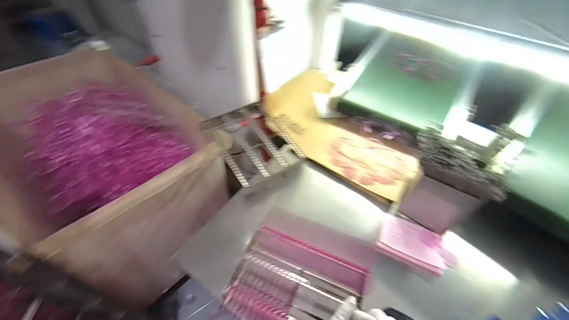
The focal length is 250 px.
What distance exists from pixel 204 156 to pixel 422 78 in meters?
1.025

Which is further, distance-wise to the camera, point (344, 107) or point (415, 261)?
point (344, 107)

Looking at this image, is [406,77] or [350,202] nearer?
[350,202]

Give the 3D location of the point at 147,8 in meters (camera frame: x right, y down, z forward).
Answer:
(-0.585, -0.650, 1.072)

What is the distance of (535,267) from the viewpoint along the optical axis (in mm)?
802

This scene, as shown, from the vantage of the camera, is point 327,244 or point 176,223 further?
point 176,223

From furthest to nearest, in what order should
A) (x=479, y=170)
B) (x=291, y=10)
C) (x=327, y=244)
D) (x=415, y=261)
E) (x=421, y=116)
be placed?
(x=421, y=116) → (x=291, y=10) → (x=327, y=244) → (x=415, y=261) → (x=479, y=170)

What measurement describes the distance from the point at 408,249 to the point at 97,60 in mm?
1939

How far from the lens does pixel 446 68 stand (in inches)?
42.01

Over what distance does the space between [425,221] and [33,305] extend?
101.9 cm

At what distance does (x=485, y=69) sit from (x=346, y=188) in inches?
28.09

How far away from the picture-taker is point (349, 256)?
2.586ft

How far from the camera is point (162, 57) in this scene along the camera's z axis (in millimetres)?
1239

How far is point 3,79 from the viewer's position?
1.286m

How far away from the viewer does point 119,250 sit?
2.751ft

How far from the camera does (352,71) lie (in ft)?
3.662

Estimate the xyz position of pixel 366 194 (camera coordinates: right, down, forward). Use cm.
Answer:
(28.2, 11.9, 86.4)

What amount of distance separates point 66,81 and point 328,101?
61.43 inches

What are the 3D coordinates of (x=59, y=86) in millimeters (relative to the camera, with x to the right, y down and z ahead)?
(-1316, -429, 1469)

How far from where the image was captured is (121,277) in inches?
36.21

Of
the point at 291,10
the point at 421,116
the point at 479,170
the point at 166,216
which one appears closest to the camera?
the point at 479,170

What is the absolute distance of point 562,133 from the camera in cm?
84.5

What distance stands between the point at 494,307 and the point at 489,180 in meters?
0.527
